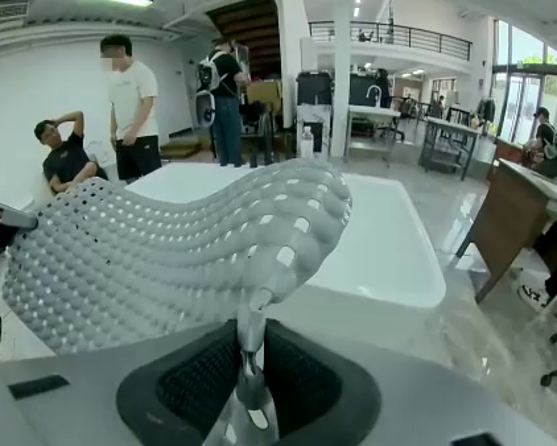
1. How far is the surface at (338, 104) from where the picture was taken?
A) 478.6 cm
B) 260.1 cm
B) 260.1 cm
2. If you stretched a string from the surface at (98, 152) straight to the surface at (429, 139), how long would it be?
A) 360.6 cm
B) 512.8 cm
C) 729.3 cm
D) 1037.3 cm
B) 512.8 cm
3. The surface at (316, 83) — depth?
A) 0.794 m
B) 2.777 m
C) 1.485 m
B) 2.777 m
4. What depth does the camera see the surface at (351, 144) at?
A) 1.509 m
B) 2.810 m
B) 2.810 m
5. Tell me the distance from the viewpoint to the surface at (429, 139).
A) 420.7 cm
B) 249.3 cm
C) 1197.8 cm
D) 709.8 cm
B) 249.3 cm
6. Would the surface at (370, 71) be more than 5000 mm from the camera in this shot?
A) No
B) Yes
A) No
